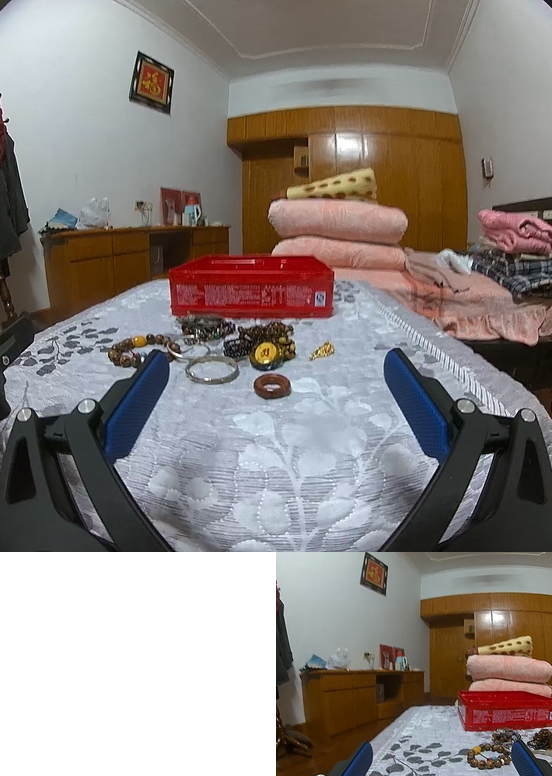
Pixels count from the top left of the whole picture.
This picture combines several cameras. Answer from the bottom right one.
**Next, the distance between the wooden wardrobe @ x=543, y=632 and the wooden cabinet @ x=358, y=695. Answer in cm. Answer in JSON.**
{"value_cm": 355.8}

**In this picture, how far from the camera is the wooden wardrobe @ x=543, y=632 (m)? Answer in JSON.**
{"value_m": 2.787}

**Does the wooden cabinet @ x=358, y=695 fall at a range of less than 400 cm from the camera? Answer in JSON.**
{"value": true}

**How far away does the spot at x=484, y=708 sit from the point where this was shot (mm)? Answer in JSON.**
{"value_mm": 330}

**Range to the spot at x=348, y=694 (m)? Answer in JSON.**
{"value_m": 1.655}

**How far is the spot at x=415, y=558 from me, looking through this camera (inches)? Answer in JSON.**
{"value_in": 138.3}

